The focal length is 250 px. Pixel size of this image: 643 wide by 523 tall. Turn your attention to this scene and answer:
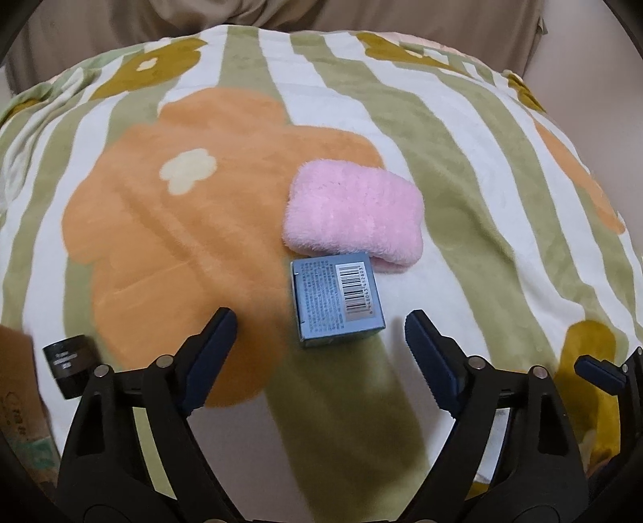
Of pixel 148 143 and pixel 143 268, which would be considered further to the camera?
pixel 148 143

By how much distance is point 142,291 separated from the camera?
11.1 cm

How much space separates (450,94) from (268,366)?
0.316 meters

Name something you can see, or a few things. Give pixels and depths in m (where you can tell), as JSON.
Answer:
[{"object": "black jar", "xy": [72, 364]}, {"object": "pink towel", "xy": [354, 215], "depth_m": 0.122}, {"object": "blue box", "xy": [337, 300], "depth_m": 0.104}]

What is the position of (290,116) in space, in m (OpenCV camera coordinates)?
(-0.028, -0.115, 0.199)

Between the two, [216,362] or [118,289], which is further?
[118,289]

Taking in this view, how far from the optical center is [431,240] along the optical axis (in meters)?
0.162

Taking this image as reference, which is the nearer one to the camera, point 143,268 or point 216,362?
point 216,362

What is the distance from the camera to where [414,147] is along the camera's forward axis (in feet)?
0.593

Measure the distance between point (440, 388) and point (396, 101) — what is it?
0.246m

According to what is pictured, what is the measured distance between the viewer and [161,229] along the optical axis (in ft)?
0.411

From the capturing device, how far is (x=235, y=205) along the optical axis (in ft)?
0.458

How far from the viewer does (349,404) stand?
0.344ft

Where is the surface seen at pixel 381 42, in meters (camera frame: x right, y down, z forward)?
(0.137, -0.465, 0.412)

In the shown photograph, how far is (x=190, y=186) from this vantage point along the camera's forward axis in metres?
0.141

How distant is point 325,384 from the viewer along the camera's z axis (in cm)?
11.0

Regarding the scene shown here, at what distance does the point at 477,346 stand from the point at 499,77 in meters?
0.882

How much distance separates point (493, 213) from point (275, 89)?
0.838ft
